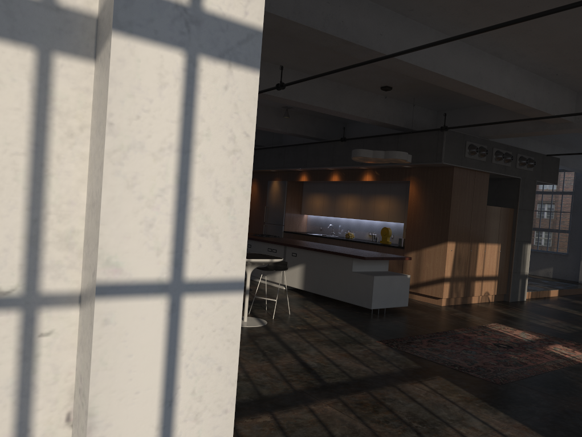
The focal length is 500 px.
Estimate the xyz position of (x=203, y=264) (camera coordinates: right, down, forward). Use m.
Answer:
(-0.24, 0.13, 1.37)

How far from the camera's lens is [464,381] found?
512 cm

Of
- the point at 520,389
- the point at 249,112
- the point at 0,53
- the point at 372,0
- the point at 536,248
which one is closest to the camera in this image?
the point at 0,53

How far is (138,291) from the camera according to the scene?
4.16 ft

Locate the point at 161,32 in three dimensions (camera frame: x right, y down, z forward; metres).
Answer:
(-0.32, -0.46, 1.27)

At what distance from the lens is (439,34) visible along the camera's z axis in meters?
6.21

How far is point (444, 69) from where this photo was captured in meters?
6.31

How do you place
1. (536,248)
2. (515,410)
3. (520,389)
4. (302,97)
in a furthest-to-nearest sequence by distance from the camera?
1. (536,248)
2. (302,97)
3. (520,389)
4. (515,410)

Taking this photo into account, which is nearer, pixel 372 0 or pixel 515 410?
pixel 515 410

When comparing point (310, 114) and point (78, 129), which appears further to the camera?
point (310, 114)

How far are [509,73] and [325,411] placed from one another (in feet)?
18.2

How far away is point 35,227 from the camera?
49.3 inches

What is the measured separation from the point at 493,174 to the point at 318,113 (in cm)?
420

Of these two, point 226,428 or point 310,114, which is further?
point 310,114

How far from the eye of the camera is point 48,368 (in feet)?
4.22

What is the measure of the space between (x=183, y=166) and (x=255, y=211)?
14.1 meters

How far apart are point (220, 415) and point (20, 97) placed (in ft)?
3.18

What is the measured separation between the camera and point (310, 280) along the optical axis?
9.60 meters

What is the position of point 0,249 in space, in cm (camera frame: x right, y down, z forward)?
(-68, 7, 121)

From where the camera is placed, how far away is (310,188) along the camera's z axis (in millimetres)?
14129

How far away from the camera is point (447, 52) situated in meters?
6.32

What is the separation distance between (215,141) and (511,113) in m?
9.17

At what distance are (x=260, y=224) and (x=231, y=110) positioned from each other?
13.8 meters
